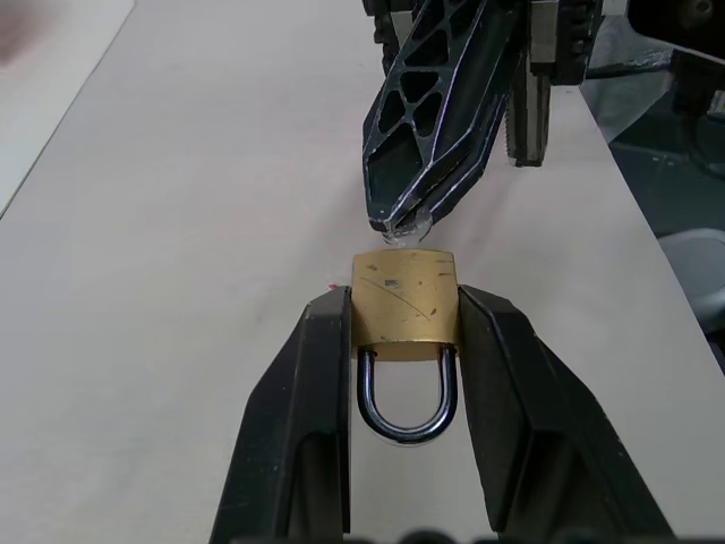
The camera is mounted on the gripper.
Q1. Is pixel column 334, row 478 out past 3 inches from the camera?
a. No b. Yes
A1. a.

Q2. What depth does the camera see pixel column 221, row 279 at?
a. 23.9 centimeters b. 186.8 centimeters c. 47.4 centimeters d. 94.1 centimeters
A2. a.

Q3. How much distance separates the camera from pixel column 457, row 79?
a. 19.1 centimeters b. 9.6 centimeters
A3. b.

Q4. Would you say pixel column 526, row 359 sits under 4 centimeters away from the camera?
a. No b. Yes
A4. a.

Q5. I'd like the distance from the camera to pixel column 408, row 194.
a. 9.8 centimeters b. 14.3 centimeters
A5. a.

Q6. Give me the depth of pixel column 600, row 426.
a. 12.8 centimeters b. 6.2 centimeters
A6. b.

